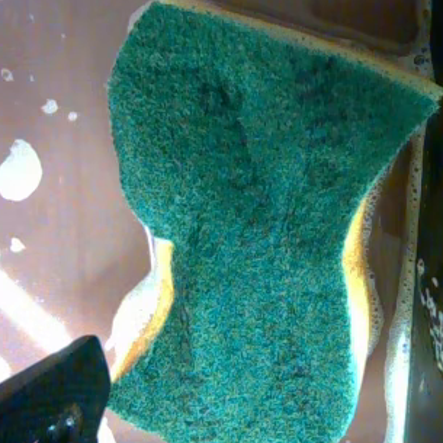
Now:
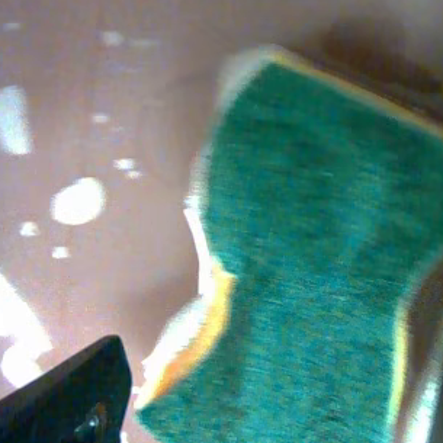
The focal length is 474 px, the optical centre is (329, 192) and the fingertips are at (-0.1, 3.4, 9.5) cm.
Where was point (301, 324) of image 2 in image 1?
[245, 282]
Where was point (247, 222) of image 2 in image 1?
[166, 181]
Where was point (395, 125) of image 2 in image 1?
[303, 54]
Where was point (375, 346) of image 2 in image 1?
[325, 294]
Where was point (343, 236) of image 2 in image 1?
[270, 181]
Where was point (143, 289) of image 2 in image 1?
[99, 265]
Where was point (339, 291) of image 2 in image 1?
[278, 241]
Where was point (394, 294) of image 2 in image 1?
[333, 236]
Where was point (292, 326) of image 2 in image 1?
[236, 284]
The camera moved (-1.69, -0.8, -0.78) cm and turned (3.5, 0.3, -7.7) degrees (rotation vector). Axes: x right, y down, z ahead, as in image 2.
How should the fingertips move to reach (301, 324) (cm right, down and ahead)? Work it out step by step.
Match in image 1: (245, 282)
Lens distortion: small
With the camera's turn undone = (245, 282) rotated by (-3.5, -0.3, 7.7) degrees = (228, 300)
Shift in x = 228 − 301 = -73 px
Pixels from centre = 228 − 329 = -101 px
Depth = (focal length × move right − pixels from centre × move ahead) ÷ shift = (474 × (-1.69) − (-101) × (-0.78)) ÷ (-73) = (-801.06 − 78.78) ÷ (-73) = -879.84 ÷ (-73) = 12.1 cm
Right of the camera = (x − centre x) × depth ÷ focal length = (301 − 329) × 12.1 ÷ 474 = -0.7 cm
Down from the camera = (y − centre y) × depth ÷ focal length = (324 − 192) × 12.1 ÷ 474 = 3.4 cm
Offset = (right, down, depth) − fingertips = (-0.7, 3.4, 12.1) − (-0.1, 3.4, 9.5) = (-0.6, 0.0, 2.6) cm
Between the fingers? no
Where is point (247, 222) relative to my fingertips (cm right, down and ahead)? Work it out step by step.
Match in image 1: (166, 181)
Lens distortion: small
With the camera's turn undone = (166, 181) rotated by (-3.5, -0.3, 7.7) degrees = (164, 188)
Shift in x = 164 − 247 = -83 px
Pixels from centre = 164 − 329 = -165 px
Depth = (focal length × move right − pixels from centre × move ahead) ÷ shift = (474 × (-1.69) − (-165) × (-0.78)) ÷ (-83) = (-801.06 − 128.7) ÷ (-83) = -929.76 ÷ (-83) = 11.2 cm
Right of the camera = (x − centre x) × depth ÷ focal length = (247 − 329) × 11.2 ÷ 474 = -1.9 cm
Down from the camera = (y − centre y) × depth ÷ focal length = (222 − 192) × 11.2 ÷ 474 = 0.7 cm
Offset = (right, down, depth) − fingertips = (-1.9, 0.7, 11.2) − (-0.1, 3.4, 9.5) = (-1.8, -2.7, 1.7) cm
Between the fingers? no
